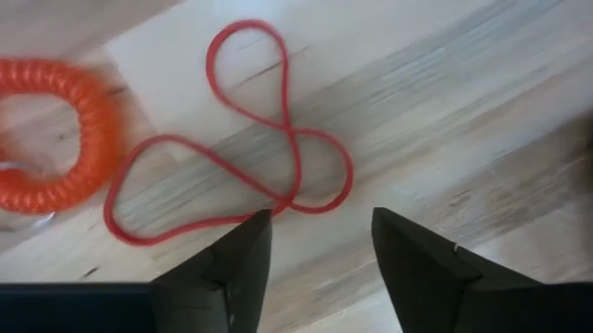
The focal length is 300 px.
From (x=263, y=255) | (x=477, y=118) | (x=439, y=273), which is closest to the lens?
(x=439, y=273)

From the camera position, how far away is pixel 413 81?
0.341ft

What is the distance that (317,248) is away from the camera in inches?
4.70

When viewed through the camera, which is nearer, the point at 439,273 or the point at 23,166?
the point at 439,273

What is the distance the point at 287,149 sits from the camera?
0.107 meters

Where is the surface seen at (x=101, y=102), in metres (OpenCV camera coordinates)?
(-0.064, -0.022, 0.096)

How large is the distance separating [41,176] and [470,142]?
0.505ft

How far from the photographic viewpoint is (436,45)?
0.101 meters

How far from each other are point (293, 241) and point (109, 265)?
0.071 metres

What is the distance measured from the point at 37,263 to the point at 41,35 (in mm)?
82

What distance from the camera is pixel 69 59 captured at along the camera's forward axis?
0.307 feet

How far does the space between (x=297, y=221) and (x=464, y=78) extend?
3.13 inches

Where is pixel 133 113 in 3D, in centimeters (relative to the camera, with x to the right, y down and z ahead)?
(-5.5, -1.9, 10.0)

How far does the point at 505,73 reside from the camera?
0.347 ft

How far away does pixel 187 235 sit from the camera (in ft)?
0.372

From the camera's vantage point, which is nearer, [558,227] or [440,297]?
[440,297]

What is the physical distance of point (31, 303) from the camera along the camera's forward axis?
3.5 cm
